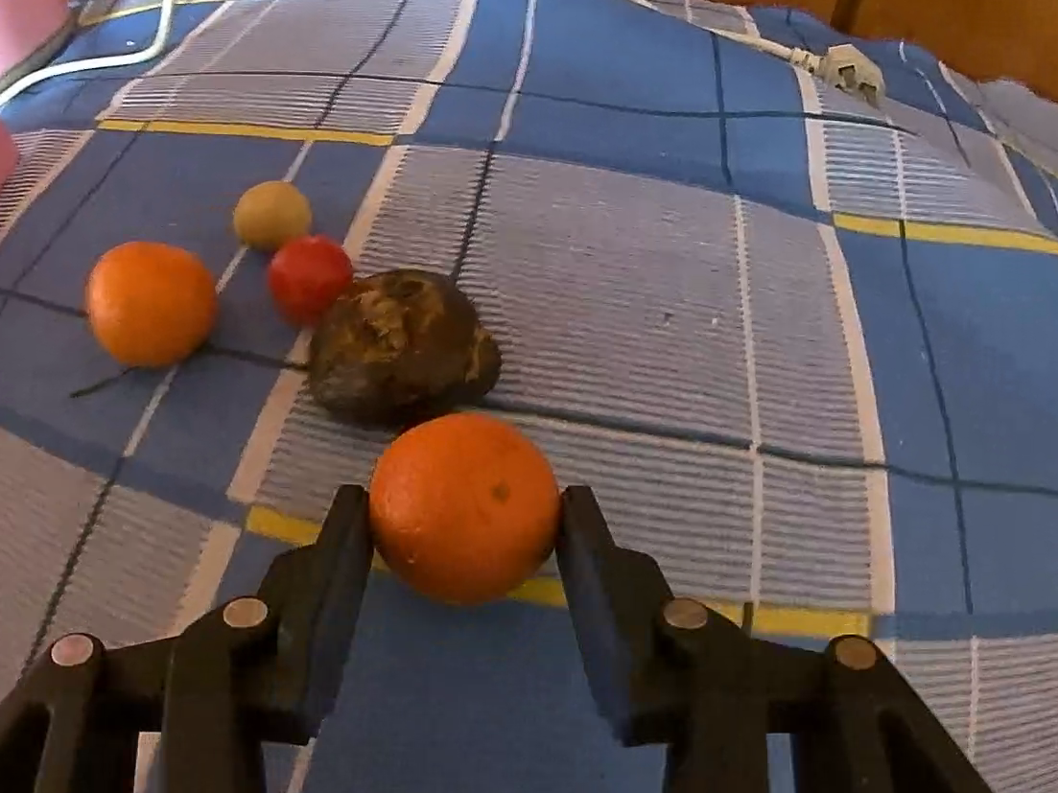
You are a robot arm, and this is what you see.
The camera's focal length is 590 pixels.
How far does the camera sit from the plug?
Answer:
22.9 centimetres
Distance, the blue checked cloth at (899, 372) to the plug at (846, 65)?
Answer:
17.7 centimetres
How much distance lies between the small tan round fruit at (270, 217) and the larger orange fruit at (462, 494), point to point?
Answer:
11.8 centimetres
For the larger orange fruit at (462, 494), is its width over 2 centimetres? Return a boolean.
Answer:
true
